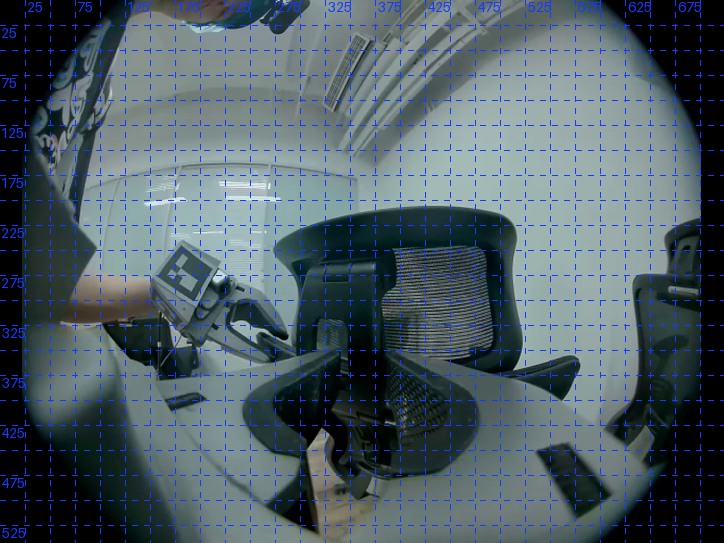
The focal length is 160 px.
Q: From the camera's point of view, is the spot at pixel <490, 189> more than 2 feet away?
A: yes
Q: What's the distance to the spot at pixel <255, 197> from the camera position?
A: about 4.5 feet
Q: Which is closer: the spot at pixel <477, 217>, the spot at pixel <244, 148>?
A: the spot at pixel <477, 217>
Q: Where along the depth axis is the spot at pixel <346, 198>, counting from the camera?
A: about 6.0 feet
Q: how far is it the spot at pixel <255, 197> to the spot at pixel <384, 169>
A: about 5.1 feet
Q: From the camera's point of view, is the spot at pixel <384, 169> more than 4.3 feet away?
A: yes
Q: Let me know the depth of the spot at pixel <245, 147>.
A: about 4.2 feet
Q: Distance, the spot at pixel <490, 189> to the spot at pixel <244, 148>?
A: about 7.7 feet
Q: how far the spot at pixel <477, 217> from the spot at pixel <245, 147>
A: about 7.5 feet
